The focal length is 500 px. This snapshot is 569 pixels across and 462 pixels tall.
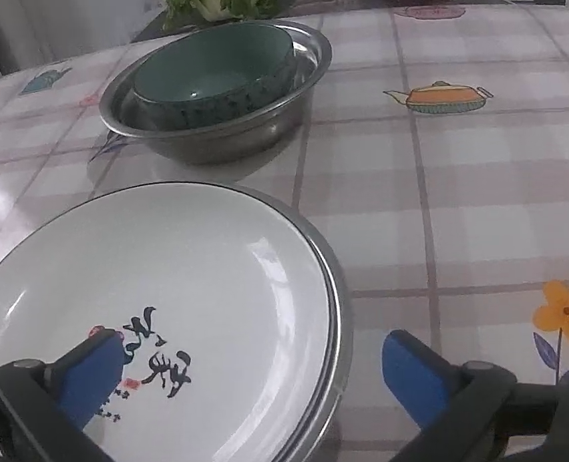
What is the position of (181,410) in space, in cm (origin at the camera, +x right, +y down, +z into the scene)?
(-4.2, 7.4, 19.3)

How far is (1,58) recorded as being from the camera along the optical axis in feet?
4.901

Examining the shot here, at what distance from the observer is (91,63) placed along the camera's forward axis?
531mm

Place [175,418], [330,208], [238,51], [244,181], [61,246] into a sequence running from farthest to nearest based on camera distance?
[238,51] > [244,181] > [330,208] > [61,246] > [175,418]

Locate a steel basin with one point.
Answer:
(298, 108)

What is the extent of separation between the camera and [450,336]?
8.28 inches

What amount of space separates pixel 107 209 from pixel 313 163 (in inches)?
5.17

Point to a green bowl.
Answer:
[211,81]

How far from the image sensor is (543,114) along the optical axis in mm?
311

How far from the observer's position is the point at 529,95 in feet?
1.081

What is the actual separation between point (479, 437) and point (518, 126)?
0.941 feet

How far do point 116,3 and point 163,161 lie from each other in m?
1.754

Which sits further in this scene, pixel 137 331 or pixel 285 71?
pixel 285 71

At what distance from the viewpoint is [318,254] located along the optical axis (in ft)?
0.694

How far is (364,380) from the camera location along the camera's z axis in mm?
204

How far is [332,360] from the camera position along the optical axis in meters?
0.174

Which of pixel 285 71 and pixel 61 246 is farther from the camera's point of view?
pixel 285 71

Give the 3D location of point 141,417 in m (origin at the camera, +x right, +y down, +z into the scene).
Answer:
(-0.060, 0.080, 0.196)

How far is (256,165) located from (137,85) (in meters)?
0.099
